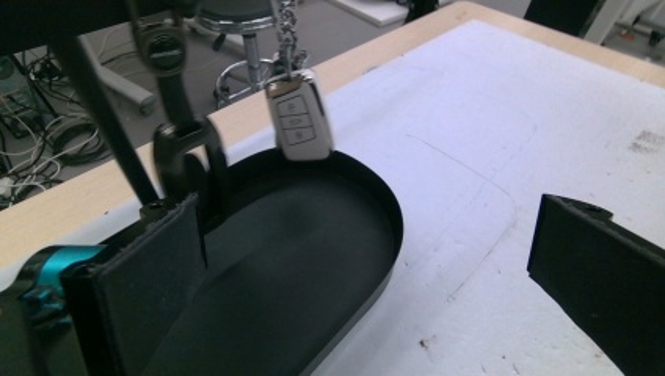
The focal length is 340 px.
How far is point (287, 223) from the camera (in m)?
0.28
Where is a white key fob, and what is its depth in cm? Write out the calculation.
Position in the image: (297, 105)
Endpoints: (273, 123), (325, 111)
Span in pixels = √((325 − 273)² + (123 − 111)²) = 53 px
Real span ≈ 3.6 cm
Depth = focal length × real span / span in pixels = 340 × 3.6 / 53 = 23.1 cm
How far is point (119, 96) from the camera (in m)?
1.42
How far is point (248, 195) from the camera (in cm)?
29.4
